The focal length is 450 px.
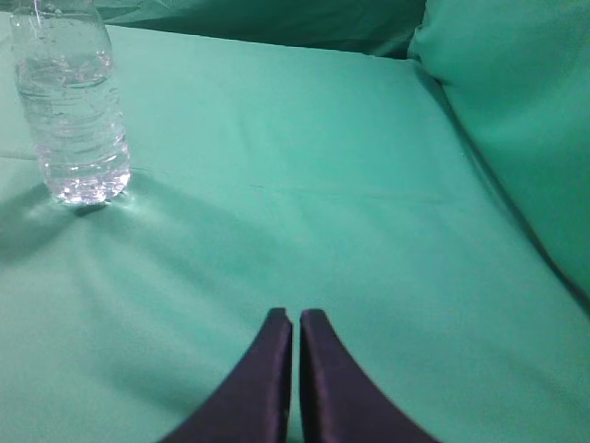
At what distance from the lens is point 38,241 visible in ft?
1.057

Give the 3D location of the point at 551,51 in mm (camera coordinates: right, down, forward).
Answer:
(196, -118, 350)

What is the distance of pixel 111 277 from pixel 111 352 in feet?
0.188

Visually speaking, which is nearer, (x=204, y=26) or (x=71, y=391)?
(x=71, y=391)

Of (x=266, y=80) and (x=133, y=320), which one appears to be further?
(x=266, y=80)

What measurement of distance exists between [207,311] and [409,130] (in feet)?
1.035

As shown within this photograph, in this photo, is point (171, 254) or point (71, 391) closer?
point (71, 391)

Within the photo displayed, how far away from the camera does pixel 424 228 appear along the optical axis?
0.380m

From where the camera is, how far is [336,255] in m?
0.346

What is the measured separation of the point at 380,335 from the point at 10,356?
219mm

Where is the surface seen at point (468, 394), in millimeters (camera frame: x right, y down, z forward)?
(102, 112, 271)

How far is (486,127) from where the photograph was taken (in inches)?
17.62

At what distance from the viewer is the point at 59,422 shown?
23.4 cm

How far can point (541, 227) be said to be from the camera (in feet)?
1.201

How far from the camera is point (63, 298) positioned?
290mm

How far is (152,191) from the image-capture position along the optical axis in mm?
377

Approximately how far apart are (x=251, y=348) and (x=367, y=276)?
0.814 ft

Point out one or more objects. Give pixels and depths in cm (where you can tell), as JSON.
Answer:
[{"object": "bottle", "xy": [73, 111], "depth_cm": 30.0}, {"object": "water", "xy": [69, 129]}, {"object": "cloth", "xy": [324, 203], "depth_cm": 39.1}]
